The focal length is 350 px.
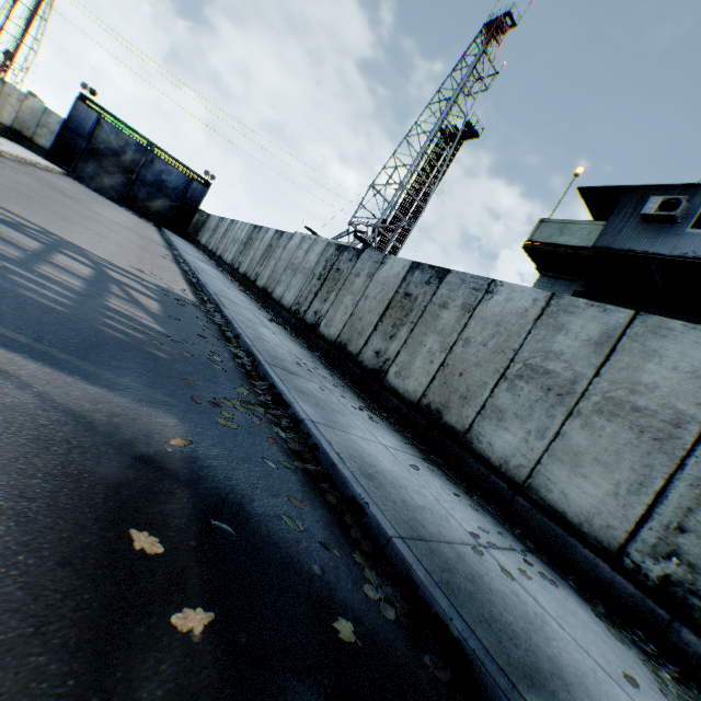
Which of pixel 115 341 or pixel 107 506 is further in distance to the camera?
pixel 115 341

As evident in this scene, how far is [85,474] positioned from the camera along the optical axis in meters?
1.96

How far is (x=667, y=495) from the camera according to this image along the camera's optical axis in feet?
12.8

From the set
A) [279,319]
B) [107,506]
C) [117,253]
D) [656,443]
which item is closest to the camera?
[107,506]

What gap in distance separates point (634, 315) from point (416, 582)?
465 cm

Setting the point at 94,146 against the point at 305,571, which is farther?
the point at 94,146

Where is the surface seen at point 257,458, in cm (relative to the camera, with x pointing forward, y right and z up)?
(319, -84, -98)

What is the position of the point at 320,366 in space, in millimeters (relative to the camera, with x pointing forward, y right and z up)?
(8641, -743, -392)

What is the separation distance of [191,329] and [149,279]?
2.91 meters

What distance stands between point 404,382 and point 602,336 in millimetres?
3536

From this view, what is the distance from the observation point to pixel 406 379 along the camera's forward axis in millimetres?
7375

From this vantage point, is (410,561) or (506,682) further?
(410,561)

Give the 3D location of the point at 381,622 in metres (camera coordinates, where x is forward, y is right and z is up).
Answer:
(2.17, 0.19, -1.68)

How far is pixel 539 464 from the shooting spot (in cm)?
495

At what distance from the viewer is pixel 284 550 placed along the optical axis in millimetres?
2279

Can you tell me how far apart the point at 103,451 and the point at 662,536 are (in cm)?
538

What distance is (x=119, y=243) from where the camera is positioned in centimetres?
1044

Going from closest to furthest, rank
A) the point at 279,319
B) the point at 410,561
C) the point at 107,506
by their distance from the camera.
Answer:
1. the point at 107,506
2. the point at 410,561
3. the point at 279,319

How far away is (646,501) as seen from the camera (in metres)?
4.01

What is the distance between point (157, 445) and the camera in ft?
8.39

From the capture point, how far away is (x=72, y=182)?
79.5 ft

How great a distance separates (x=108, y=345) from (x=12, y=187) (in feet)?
30.5

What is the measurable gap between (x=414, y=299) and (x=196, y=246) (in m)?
29.7
